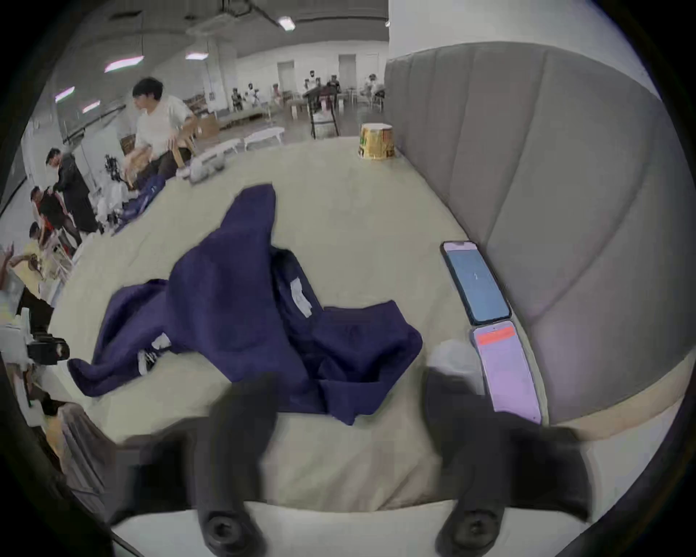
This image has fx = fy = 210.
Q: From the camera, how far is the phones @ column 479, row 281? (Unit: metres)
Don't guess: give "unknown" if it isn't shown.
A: It's about 0.280 m away.
